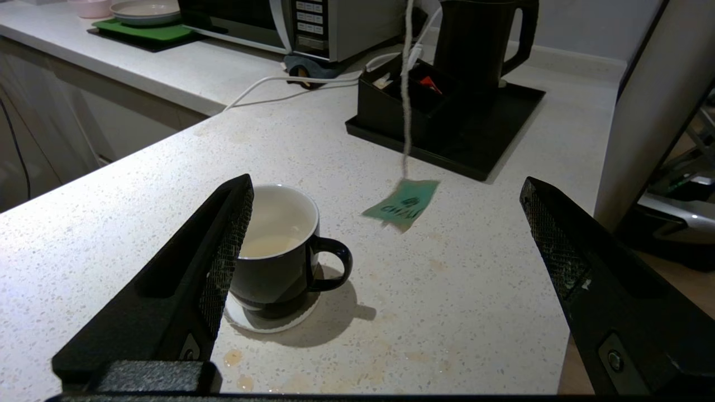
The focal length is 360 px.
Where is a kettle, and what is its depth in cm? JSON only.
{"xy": [477, 20], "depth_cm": 58.4}
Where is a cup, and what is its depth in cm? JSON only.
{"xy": [274, 281], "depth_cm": 28.4}
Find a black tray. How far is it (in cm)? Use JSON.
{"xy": [467, 149], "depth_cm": 53.7}
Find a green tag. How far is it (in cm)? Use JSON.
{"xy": [403, 205], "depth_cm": 46.4}
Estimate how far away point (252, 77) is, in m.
0.78
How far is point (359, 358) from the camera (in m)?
0.31
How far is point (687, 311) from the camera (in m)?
0.07
